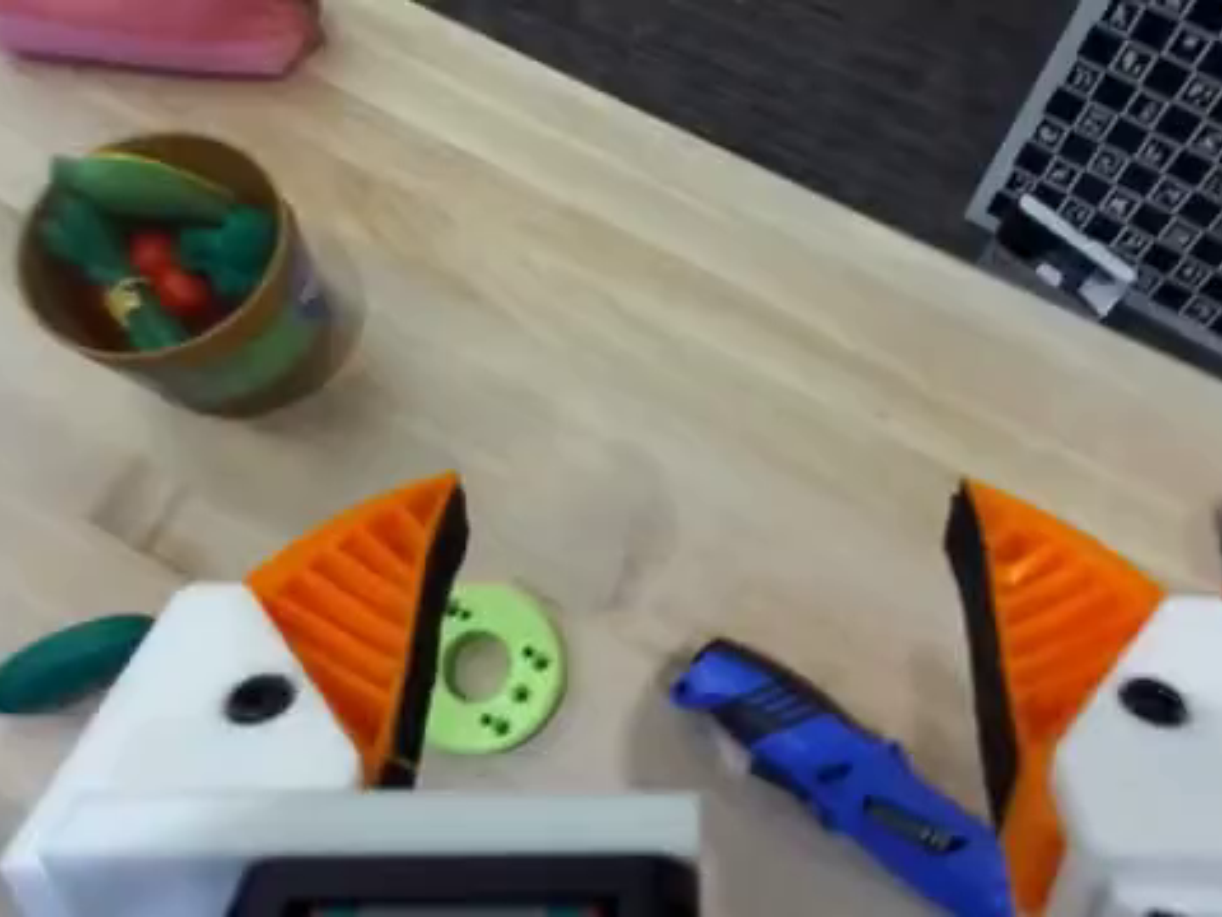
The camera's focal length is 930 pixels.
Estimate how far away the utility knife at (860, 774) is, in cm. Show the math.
Real size ≈ 5.2 cm
Endpoints: (823, 826), (886, 739)
Apparent size = √((886 - 823)² + (826 - 739)²) = 107 px
Depth = focal length · real size / apparent size = 930 · 5.2 / 107 = 45.2 cm
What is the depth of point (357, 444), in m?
0.55
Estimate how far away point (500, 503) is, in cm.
54.2
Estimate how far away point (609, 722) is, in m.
0.50
